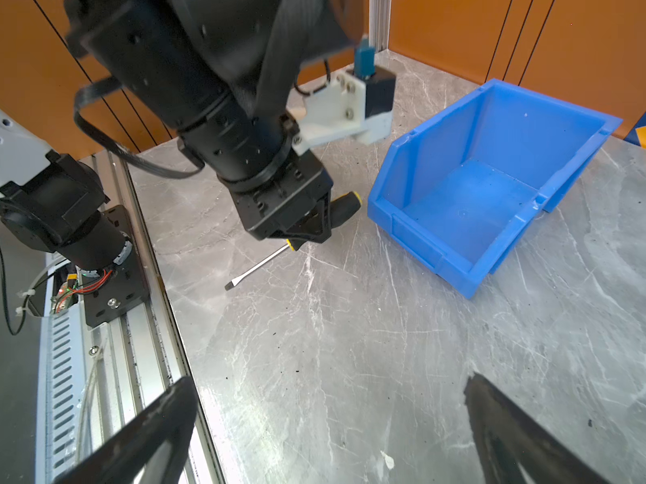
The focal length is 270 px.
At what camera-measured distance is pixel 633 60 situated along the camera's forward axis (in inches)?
15.83

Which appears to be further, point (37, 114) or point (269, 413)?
point (37, 114)

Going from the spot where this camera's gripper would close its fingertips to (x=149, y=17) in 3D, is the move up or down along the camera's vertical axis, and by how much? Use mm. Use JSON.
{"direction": "up", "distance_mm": 134}

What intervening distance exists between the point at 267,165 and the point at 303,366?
200 mm

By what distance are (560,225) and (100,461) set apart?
1.521 feet

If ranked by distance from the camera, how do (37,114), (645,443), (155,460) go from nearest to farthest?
(155,460), (645,443), (37,114)

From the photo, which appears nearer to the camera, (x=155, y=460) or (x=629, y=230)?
(x=155, y=460)

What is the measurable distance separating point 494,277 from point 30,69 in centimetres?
78.0

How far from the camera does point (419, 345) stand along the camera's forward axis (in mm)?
282

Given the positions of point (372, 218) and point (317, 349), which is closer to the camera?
point (317, 349)

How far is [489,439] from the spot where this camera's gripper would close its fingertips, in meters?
0.051

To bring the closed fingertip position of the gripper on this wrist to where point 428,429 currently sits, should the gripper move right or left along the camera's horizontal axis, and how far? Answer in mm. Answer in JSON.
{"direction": "right", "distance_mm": 91}

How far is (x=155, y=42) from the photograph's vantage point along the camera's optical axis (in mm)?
116

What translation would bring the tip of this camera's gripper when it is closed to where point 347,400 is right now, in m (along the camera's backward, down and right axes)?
(-0.166, 0.094, 0.021)

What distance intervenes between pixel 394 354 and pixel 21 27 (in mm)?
713

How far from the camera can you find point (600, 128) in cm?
27.8

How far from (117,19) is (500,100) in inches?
16.62

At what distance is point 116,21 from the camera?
108 mm

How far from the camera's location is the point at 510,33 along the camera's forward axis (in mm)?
519

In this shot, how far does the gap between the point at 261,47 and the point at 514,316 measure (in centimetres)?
32.8

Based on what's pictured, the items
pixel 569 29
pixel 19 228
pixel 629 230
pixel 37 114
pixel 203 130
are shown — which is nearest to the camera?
pixel 203 130

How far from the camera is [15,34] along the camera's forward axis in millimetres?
436

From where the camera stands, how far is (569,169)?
0.812 feet

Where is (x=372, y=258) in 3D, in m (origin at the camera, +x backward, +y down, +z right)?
(-0.350, 0.020, 0.064)

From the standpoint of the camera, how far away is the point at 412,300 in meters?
0.312

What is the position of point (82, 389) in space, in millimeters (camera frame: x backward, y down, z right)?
(-300, 146, -254)

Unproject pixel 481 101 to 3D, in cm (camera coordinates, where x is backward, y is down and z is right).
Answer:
(-35.7, -17.9, 21.6)
